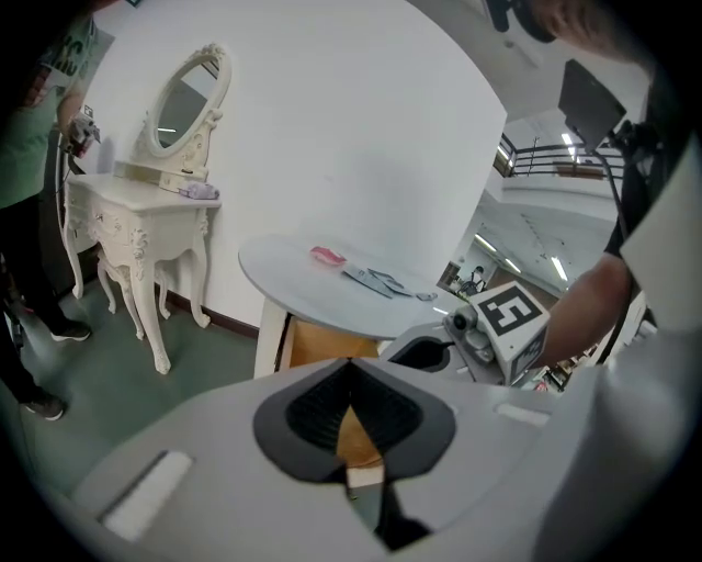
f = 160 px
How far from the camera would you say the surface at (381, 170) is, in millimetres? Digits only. 657
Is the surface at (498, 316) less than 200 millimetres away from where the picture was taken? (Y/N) Y
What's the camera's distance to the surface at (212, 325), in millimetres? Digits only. 885
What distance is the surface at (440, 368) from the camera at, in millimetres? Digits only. 146
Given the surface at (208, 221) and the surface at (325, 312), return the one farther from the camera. surface at (208, 221)
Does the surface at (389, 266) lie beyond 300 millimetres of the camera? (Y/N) Y
